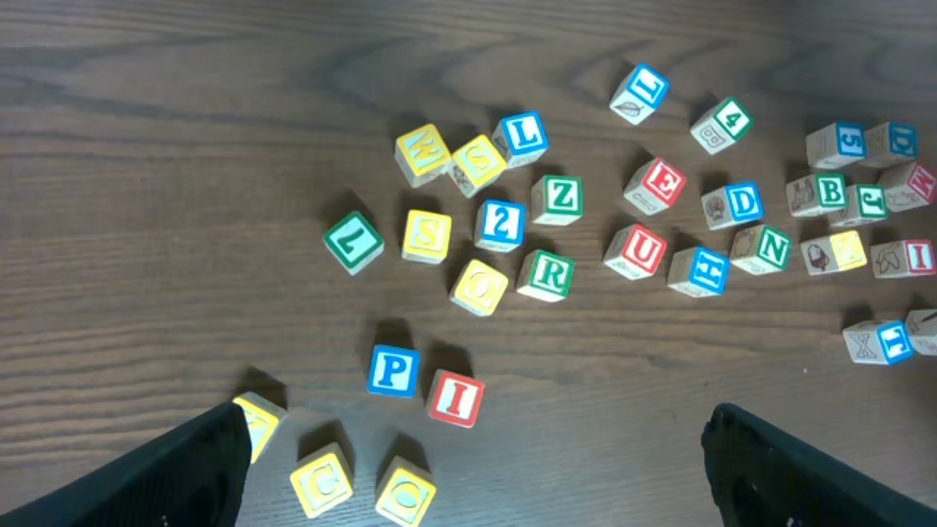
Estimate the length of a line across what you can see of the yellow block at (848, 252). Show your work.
True span ≈ 2.9 cm
Edges: (842, 233), (853, 266)
Span in the image = √((853 - 842)² + (266 - 233)²) = 35 px
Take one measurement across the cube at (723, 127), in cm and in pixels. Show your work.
True span ≈ 3.5 cm
Edges: (707, 111), (737, 141)
Span in the image = √((737 - 707)² + (141 - 111)²) = 42 px
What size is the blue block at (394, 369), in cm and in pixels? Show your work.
True span ≈ 3.0 cm
Edges: (390, 395), (398, 349)
Span in the image = √((398 - 390)² + (395 - 349)²) = 47 px
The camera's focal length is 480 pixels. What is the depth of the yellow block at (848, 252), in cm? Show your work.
Distance = focal length · true span / span in the image = 480 · 2.9 / 35 = 39.8 cm
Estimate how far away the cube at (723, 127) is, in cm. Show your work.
Distance = focal length · true span / span in the image = 480 · 3.5 / 42 = 40.0 cm
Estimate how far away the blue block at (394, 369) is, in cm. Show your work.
Distance = focal length · true span / span in the image = 480 · 3.0 / 47 = 30.6 cm
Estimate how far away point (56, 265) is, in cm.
30.8
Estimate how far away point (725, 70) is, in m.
0.44
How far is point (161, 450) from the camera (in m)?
0.07
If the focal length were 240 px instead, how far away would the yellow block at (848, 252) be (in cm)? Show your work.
Distance = focal length · true span / span in the image = 240 · 2.9 / 35 = 19.9 cm
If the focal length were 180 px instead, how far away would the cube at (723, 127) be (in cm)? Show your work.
Distance = focal length · true span / span in the image = 180 · 3.5 / 42 = 15.0 cm
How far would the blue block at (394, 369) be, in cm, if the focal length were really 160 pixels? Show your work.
Distance = focal length · true span / span in the image = 160 · 3.0 / 47 = 10.2 cm
